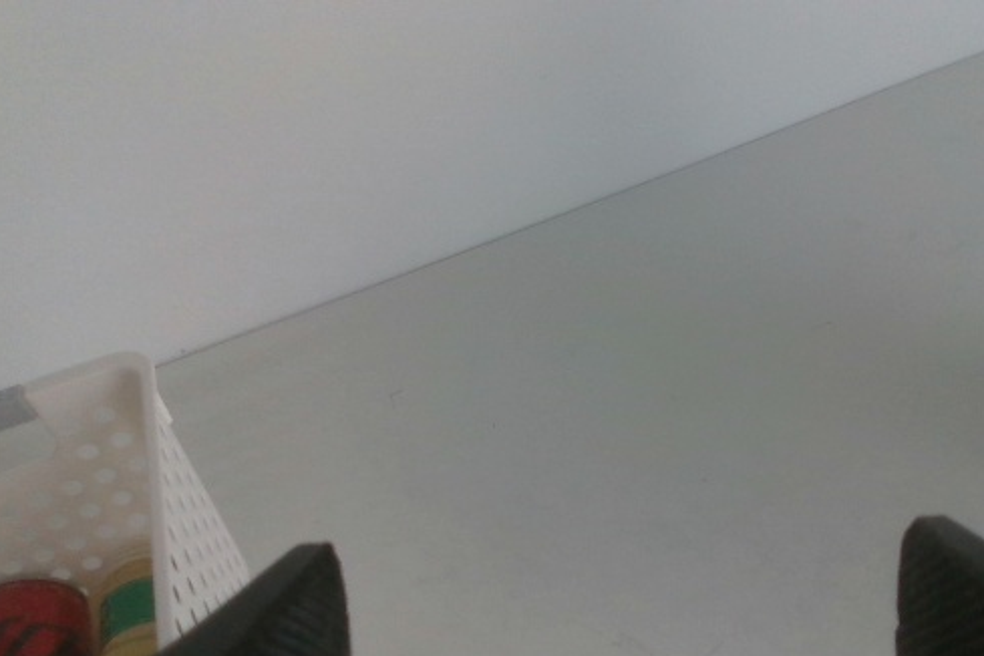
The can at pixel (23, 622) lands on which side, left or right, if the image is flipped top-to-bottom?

left

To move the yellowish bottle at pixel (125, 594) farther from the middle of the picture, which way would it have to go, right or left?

left

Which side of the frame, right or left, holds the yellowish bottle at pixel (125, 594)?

left

